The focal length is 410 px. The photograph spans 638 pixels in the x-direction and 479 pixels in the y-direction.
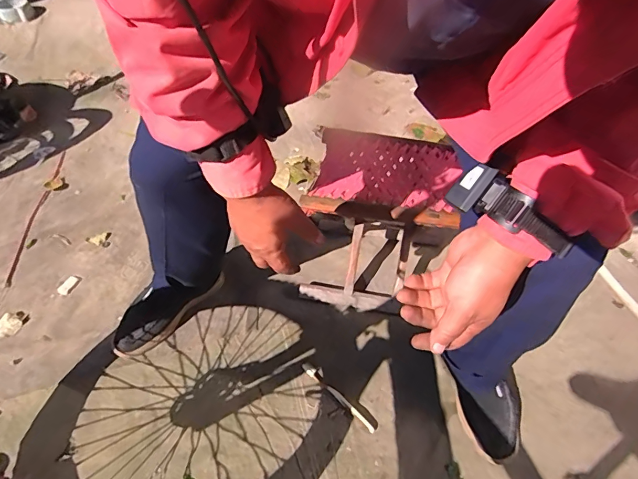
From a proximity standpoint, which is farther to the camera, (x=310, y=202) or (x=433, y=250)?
(x=433, y=250)

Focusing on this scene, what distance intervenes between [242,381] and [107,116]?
1.12 meters

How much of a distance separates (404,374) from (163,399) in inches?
18.35

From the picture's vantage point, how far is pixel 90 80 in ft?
5.11

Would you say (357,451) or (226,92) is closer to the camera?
(226,92)

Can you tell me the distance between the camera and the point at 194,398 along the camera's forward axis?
2.563ft

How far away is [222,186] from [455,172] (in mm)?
528

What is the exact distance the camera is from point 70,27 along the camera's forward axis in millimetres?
1668

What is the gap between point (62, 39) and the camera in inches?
64.63

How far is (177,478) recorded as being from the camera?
0.69m

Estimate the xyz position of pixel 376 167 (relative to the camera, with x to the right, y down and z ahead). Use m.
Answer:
(0.114, -0.142, 0.812)

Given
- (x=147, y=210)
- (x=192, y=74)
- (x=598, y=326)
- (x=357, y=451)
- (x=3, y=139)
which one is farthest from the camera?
(x=3, y=139)

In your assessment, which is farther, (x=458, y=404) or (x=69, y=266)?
(x=69, y=266)

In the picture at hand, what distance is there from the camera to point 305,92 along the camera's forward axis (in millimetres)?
444

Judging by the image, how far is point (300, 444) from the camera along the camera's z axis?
0.73 metres

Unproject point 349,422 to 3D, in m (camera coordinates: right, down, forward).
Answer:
(0.057, 0.335, 0.754)

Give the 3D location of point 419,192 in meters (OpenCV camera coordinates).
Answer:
(0.186, -0.087, 0.757)

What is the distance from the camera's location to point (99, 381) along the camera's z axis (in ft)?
2.64

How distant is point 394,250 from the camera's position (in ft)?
3.38

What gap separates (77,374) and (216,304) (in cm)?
29.2

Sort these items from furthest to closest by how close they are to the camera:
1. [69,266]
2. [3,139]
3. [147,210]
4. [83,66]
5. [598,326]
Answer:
1. [83,66]
2. [3,139]
3. [69,266]
4. [598,326]
5. [147,210]

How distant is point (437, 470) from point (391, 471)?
78mm

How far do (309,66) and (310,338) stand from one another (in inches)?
23.06
